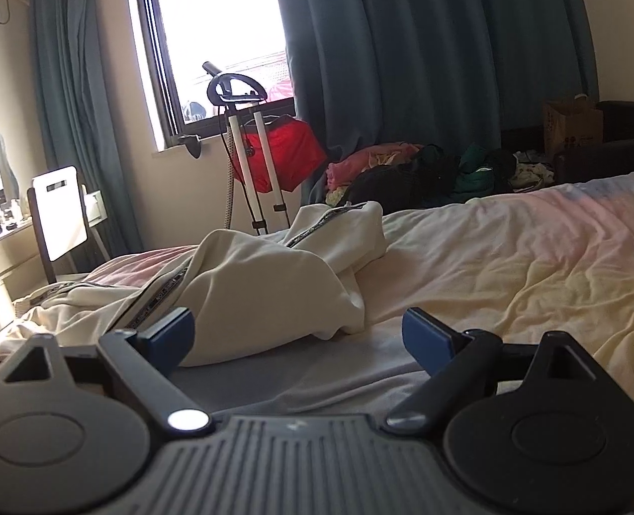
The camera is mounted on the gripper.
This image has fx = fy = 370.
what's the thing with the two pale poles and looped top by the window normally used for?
It looks like a standing garment steamer, normally used to get wrinkles out of clothes.
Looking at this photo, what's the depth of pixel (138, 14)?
Approx. 1.56 m
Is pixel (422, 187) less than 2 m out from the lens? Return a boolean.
True
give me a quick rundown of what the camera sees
A bedroom seen over an open gripper, with a crumpled cream garment on a pastel bed, a pile of clothes behind it, and a bright window with blue-grey curtains.
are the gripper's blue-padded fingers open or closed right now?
They're open, with a wide gap between them.
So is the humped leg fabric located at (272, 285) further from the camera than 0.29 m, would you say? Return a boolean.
True
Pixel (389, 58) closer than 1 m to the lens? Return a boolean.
False
